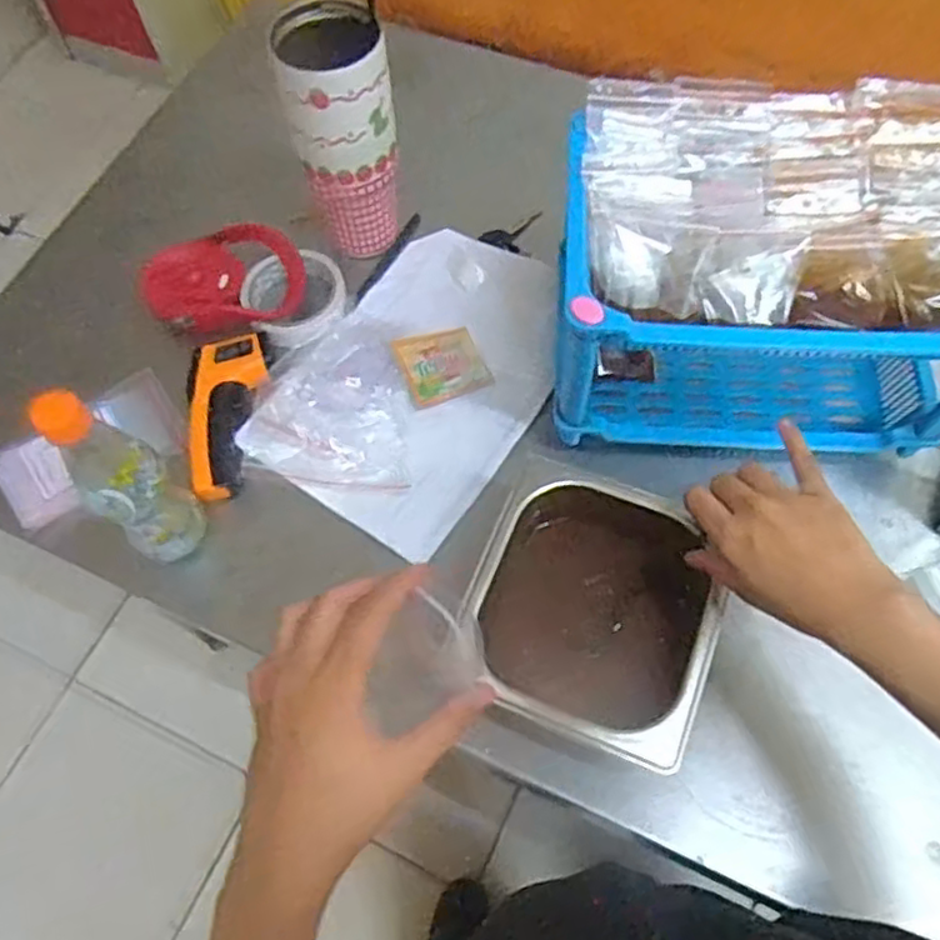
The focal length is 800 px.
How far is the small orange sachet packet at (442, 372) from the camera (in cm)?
72.2
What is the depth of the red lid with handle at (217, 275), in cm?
75.4
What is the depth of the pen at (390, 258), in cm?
77.4
